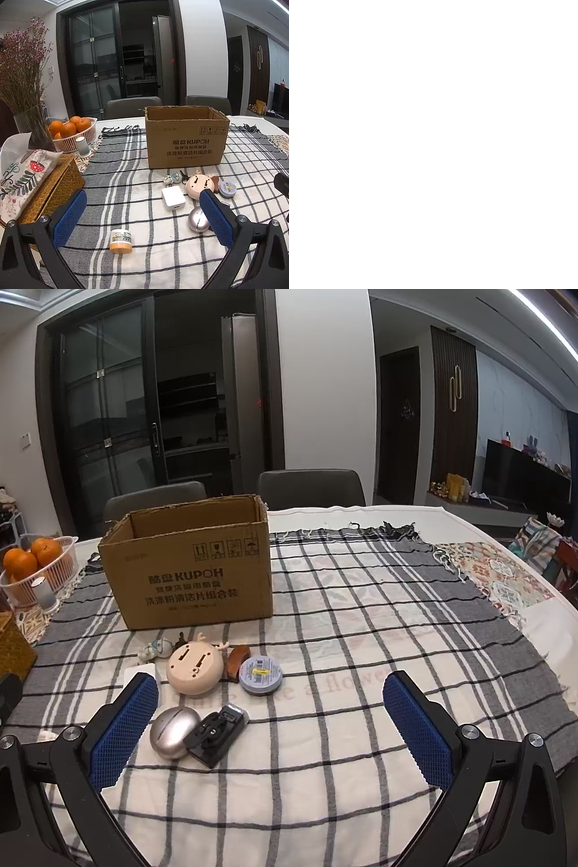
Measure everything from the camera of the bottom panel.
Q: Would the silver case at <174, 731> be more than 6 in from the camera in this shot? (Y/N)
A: Y.
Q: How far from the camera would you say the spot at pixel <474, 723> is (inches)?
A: About 9.1 in.
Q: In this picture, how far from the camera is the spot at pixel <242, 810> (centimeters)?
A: About 17.4 cm.
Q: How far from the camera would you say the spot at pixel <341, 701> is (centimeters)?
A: About 28.0 cm.
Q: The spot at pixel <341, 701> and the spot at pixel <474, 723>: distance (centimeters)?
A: About 17.1 cm.
